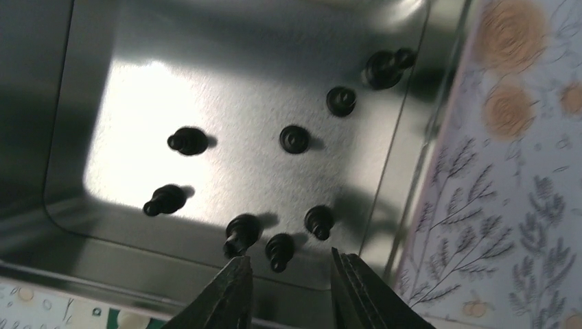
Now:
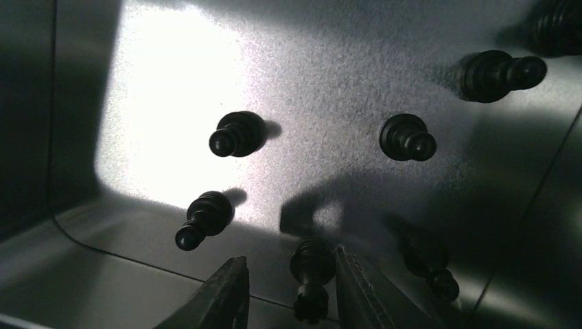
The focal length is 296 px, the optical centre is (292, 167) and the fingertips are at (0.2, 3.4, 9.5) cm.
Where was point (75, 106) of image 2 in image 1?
[70, 137]
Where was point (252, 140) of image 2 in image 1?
[196, 143]
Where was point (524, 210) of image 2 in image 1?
[374, 195]
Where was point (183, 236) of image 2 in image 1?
[149, 206]
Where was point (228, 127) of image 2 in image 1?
[180, 133]
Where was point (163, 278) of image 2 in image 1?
[132, 253]
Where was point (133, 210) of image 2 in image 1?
[109, 210]
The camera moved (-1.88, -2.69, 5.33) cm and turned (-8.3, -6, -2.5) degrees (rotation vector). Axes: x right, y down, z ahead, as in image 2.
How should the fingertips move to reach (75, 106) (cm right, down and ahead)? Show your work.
Match in image 1: (70, 137)
Lens distortion: small
With the camera's turn undone = (70, 137) rotated by (8.3, 6, 2.5) degrees = (112, 88)
Disparity in x = 112 − 75 = 37 px
Pixels from centre = 112 − 292 = -180 px
Depth = (focal length × move right − pixels from centre × move ahead) ÷ disparity = (296 × (-1.88) − (-180) × 5.33) ÷ 37 = (-556.48 − (-959.4)) ÷ 37 = 402.92 ÷ 37 = 10.9 cm
Right of the camera = (x − centre x) × depth ÷ focal length = (75 − 292) × 10.9 ÷ 296 = -8.0 cm
Down from the camera = (y − centre y) × depth ÷ focal length = (106 − 167) × 10.9 ÷ 296 = -2.2 cm
Offset = (right, down, depth) − fingertips = (-8.0, -2.2, 10.9) − (0.2, 3.4, 9.5) = (-8.2, -5.6, 1.4) cm
Between the fingers? no
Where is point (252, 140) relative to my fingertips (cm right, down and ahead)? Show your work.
Match in image 1: (196, 143)
Lens distortion: small
With the camera's turn undone = (196, 143) rotated by (8.3, 6, 2.5) degrees = (230, 97)
Disparity in y = 97 − 140 = -43 px
Pixels from centre = 97 − 167 = -70 px
Depth = (focal length × move down − pixels from centre × move ahead) ÷ disparity = (296 × (-2.69) − (-70) × 5.33) ÷ (-43) = (-796.24 − (-373.1)) ÷ (-43) = -423.14 ÷ (-43) = 9.8 cm
Right of the camera = (x − centre x) × depth ÷ focal length = (252 − 292) × 9.8 ÷ 296 = -1.3 cm
Down from the camera = (y − centre y) × depth ÷ focal length = (140 − 167) × 9.8 ÷ 296 = -0.9 cm
Offset = (right, down, depth) − fingertips = (-1.3, -0.9, 9.8) − (0.2, 3.4, 9.5) = (-1.5, -4.3, 0.3) cm
Between the fingers? no
